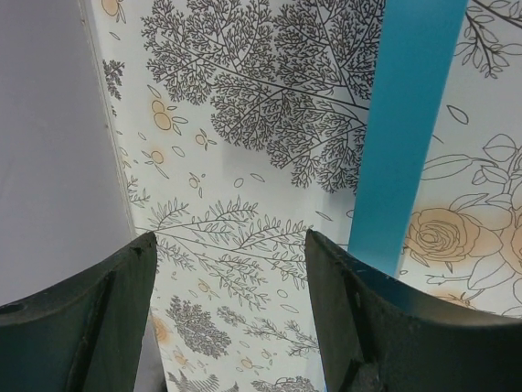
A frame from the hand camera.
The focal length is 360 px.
Relative to the hand, does the blue bar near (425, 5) fall on the left or right? Tell me briefly.
I'm going with right.

How far in the gripper's pointing direction does the blue bar lie beyond the fingertips? Tell me briefly.
Still 1.0 in.

